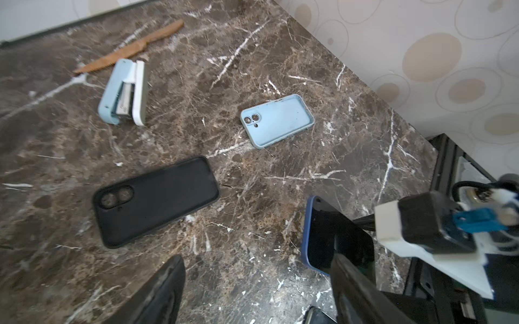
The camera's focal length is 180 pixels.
Should you shift left or right to be lined up with the black case at x=155, y=200? left
Approach-axis distance from fingertips to the black case at x=155, y=200, please. around 14.1 cm
